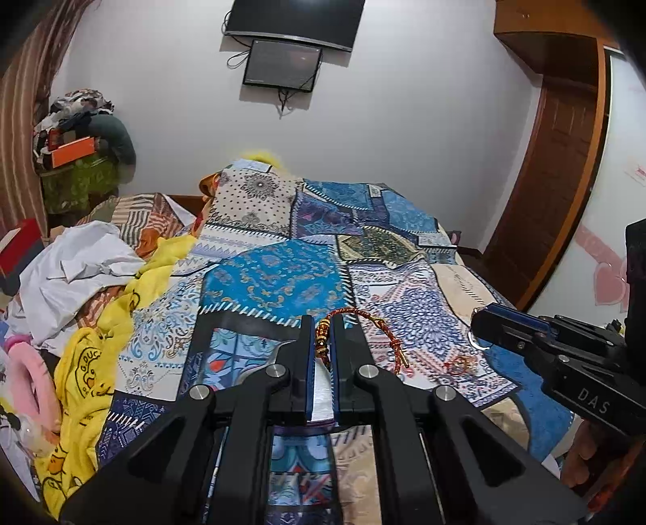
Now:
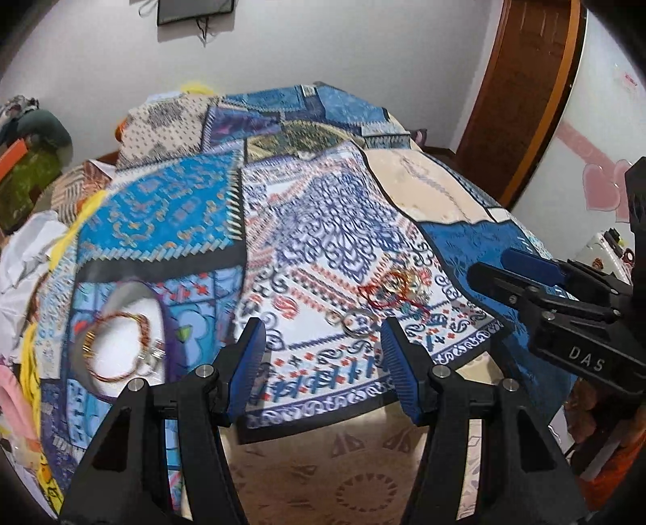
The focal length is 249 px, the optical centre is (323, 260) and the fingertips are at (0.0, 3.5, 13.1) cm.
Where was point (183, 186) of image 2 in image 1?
[302, 270]
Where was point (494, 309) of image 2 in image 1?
[512, 378]
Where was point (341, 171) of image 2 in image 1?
[426, 287]
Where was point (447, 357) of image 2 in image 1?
[487, 400]
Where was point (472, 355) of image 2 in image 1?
[499, 399]
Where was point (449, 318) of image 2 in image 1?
[488, 382]
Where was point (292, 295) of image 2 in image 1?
[411, 365]
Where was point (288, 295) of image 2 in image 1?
[409, 365]
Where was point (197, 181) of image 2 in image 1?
[312, 268]
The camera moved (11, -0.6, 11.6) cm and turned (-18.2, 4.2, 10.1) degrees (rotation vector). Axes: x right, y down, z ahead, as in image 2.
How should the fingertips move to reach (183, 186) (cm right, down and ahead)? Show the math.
In image 1: (302, 270)
Lens distortion: too large to triangulate
Depth ≈ 27.4 cm
Right of the camera ≈ -18.1 cm
Down from the camera ≈ -9.5 cm
Offset = (right, down, depth) − fingertips = (-18.1, -9.5, 27.4) − (0.0, 3.5, 13.1) = (-18.1, -13.0, 14.3) cm
Between the fingers? no
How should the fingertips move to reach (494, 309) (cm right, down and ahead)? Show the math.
In image 1: (512, 378)
Lens distortion: too large to triangulate
Depth ≈ 14.7 cm
Right of the camera ≈ 12.4 cm
Down from the camera ≈ 3.6 cm
Offset = (right, down, depth) − fingertips = (12.4, 3.6, 14.7) − (0.0, 3.5, 13.1) = (12.4, 0.1, 1.6) cm
Between the fingers? no
